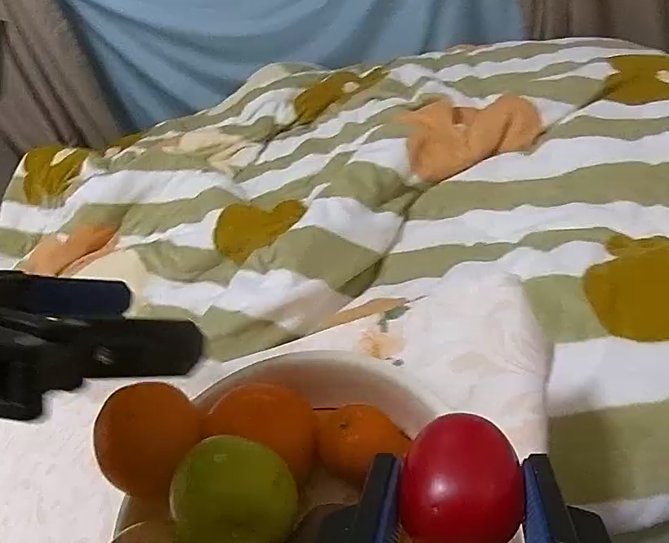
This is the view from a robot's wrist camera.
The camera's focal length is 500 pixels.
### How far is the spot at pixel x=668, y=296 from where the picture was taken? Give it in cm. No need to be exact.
roughly 33cm

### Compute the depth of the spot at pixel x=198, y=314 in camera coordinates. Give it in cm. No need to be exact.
roughly 71cm

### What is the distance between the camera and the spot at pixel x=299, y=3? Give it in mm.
roughly 1312mm

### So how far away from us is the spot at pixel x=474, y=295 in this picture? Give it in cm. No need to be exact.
roughly 27cm

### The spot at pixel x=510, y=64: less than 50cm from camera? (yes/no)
no

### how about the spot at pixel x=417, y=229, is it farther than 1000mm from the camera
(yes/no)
no

